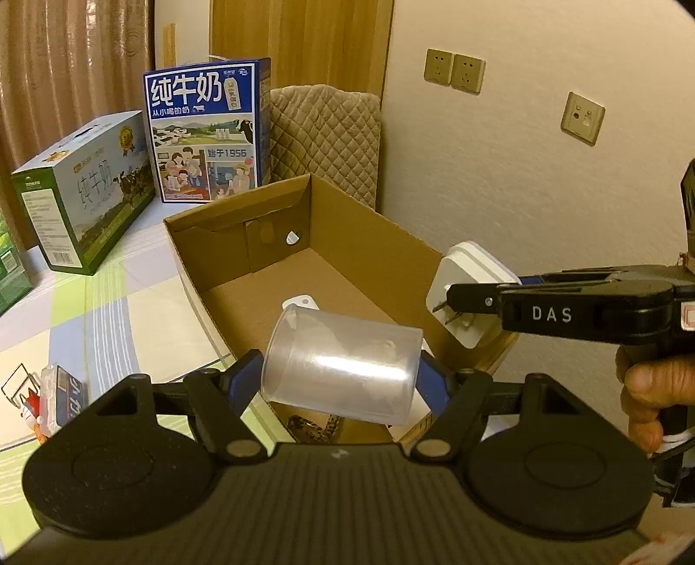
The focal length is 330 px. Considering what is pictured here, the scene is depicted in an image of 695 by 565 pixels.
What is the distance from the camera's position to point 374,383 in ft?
0.432

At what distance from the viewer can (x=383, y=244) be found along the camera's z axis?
37.5cm

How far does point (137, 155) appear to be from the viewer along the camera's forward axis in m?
0.520

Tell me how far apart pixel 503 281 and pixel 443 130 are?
696 mm

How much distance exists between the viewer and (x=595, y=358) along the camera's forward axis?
59.3 cm

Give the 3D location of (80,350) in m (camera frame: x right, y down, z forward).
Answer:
(-0.349, 0.100, 0.326)

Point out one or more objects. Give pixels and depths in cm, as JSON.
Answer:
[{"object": "open brown corrugated cardboard box", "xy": [382, 243], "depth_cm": 37.6}, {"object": "smooth white square plug adapter", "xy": [471, 278], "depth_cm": 20.0}]

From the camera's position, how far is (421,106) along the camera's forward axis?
2.527 ft

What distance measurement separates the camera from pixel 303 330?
5.76 inches

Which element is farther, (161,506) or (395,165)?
(395,165)

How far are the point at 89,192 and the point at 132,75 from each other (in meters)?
1.040

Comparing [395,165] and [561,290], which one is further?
[395,165]

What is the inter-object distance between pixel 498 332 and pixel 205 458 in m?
0.207

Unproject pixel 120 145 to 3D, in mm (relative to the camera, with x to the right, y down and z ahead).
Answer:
(-398, -239, 459)

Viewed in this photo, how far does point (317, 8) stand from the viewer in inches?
22.10

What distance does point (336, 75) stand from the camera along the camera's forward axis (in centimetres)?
71.5

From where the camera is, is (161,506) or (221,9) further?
(221,9)

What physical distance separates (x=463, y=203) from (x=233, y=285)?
0.628 metres
